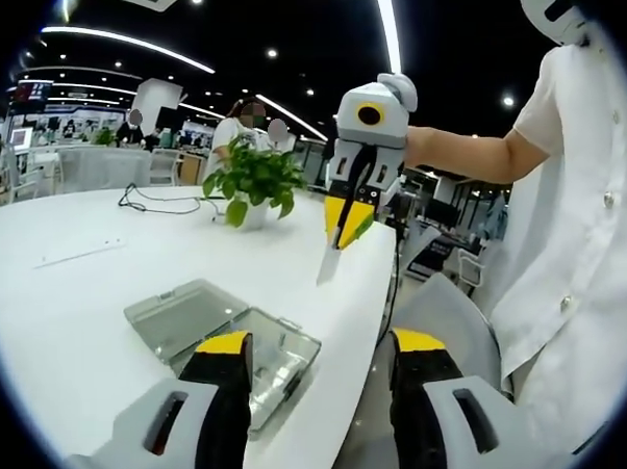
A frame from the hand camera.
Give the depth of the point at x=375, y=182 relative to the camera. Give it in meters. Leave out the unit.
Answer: 0.21
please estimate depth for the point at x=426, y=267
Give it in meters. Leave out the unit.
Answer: 2.69
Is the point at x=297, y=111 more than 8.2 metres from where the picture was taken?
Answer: No.
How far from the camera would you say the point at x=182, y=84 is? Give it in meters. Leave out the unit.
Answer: 3.70
